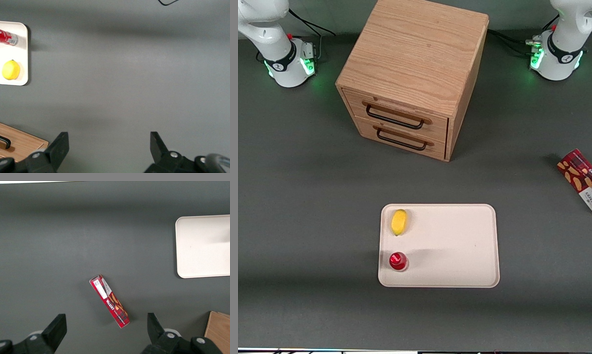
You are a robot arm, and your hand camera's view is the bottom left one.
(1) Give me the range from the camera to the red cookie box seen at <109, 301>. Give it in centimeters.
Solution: About 50.3 centimeters.
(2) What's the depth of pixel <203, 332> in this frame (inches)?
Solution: About 24.6 inches.
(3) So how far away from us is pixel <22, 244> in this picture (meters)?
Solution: About 0.599 meters.
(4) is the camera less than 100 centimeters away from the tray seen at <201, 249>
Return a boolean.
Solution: True
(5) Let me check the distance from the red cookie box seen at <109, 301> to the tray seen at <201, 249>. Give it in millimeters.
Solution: About 460 millimeters.
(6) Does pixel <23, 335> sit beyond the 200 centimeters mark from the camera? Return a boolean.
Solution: False
